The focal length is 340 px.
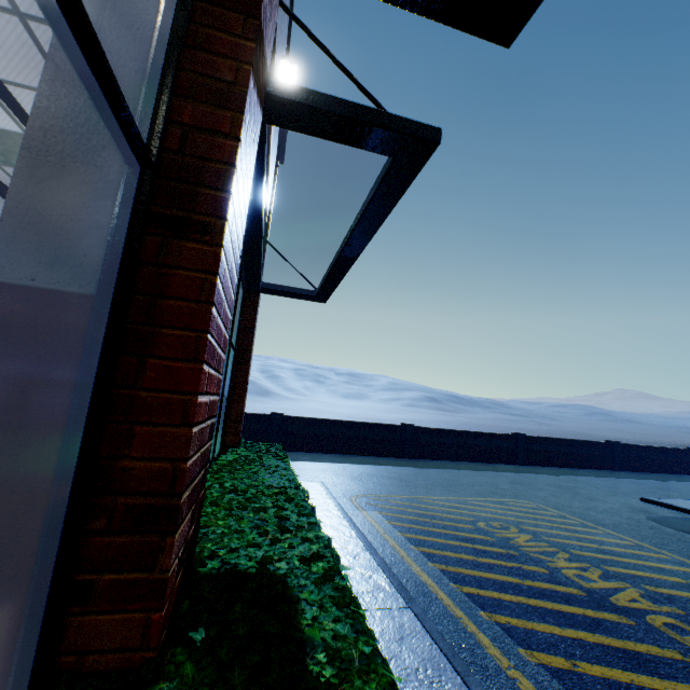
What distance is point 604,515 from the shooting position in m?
8.43

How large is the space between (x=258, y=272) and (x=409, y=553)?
189 inches

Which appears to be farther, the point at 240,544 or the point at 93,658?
the point at 240,544

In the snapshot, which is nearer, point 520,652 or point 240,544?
point 240,544

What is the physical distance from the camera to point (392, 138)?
8.15ft

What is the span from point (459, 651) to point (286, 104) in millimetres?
4621

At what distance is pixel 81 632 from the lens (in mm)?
1036

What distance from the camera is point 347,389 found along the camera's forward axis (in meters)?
63.0

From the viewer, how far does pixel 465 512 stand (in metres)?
7.59

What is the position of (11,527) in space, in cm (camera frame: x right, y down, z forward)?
(-100, 55, 103)

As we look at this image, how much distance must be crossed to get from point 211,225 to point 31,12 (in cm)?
364

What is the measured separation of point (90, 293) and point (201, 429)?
2.05ft

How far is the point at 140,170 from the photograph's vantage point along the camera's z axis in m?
1.23

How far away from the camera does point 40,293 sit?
1.14m

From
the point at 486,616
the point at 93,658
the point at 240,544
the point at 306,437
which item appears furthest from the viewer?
the point at 306,437

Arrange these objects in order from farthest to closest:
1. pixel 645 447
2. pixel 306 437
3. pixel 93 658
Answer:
pixel 645 447, pixel 306 437, pixel 93 658

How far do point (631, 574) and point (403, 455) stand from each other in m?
10.7

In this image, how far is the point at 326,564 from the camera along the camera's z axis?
1.86 m

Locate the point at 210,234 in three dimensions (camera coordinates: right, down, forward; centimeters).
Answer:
(-51, -42, 131)

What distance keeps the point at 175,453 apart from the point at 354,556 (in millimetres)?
4212

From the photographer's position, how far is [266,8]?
5.53 feet

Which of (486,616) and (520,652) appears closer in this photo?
(520,652)

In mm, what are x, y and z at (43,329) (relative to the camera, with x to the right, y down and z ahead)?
(-985, -51, 1128)
